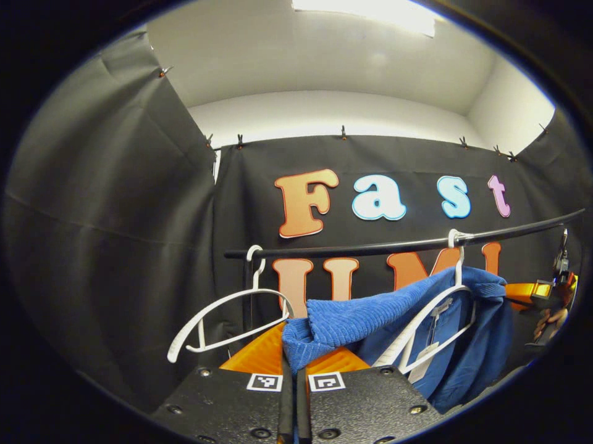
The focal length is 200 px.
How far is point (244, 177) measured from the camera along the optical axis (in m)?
0.922

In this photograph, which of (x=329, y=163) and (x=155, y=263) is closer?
(x=155, y=263)

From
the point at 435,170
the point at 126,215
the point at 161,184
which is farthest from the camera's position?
the point at 435,170

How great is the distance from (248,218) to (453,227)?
3.029 ft

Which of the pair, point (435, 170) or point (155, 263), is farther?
point (435, 170)

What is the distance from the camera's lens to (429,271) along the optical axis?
62.0cm

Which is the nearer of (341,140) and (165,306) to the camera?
(165,306)

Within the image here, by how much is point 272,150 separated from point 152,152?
59.6 centimetres

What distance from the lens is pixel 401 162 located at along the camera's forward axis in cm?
82.7

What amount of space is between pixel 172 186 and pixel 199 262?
0.357 meters

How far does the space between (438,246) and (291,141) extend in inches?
35.90

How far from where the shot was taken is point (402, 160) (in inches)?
32.68

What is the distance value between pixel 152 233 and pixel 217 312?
0.448 meters

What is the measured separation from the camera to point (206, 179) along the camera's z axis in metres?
0.864

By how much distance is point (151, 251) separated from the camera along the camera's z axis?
47.3 cm

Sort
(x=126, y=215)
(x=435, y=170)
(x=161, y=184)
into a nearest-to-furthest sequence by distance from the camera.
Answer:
1. (x=126, y=215)
2. (x=161, y=184)
3. (x=435, y=170)

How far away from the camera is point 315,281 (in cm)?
70.6

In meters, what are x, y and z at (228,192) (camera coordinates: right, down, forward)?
(-0.329, -0.161, 0.905)

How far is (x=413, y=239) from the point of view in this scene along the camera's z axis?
27.29 inches

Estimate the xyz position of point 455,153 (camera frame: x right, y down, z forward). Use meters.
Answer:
(0.926, -0.456, 0.808)

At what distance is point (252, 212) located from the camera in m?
0.844

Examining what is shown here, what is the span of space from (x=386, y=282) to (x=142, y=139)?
40.19 inches

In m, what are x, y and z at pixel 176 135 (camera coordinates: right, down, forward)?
(-0.482, -0.396, 0.621)
